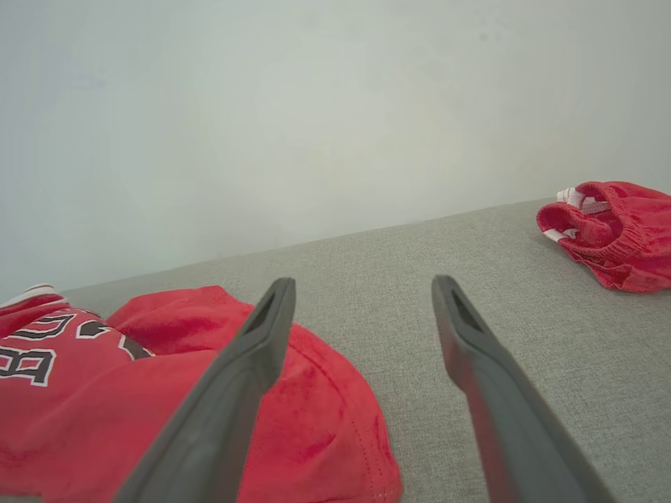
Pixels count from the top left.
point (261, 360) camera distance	3.3 in
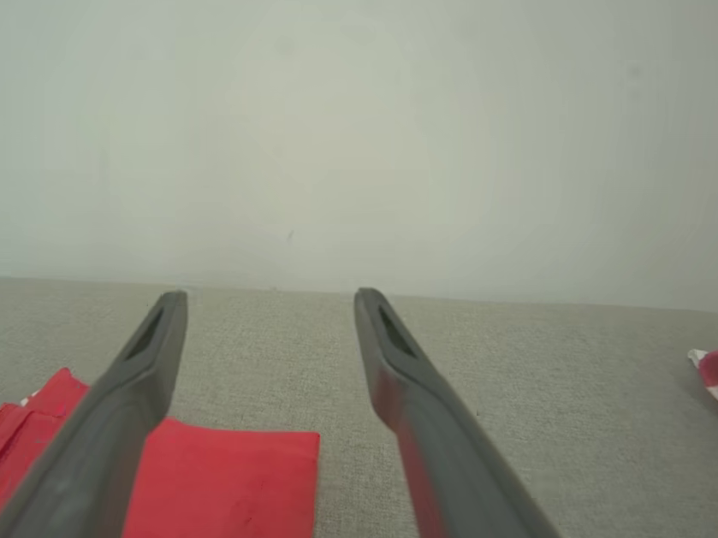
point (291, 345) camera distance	13.5 in
